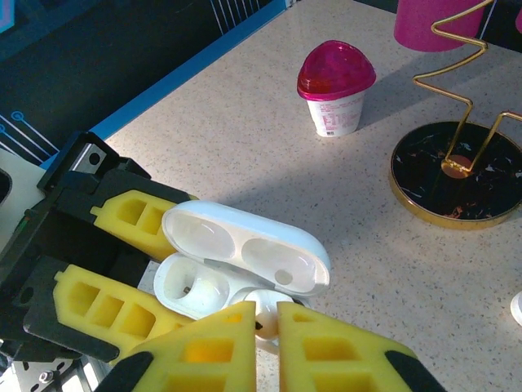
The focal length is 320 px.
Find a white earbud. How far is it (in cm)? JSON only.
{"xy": [263, 310], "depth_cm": 9.8}
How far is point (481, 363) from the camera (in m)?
0.302
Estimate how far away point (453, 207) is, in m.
0.366
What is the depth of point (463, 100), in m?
0.320
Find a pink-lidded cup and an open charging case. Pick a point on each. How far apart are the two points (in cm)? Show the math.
Pink-lidded cup: pixel (334, 91), depth ≈ 39.5 cm
Open charging case: pixel (245, 257), depth ≈ 10.5 cm
Offset across the image ≈ 18.1 cm
Depth offset = 39.5 - 10.5 = 29.0 cm
Distance = √(offset across the image² + depth offset²) = √(18.1² + 29.0²) = 34.2 cm
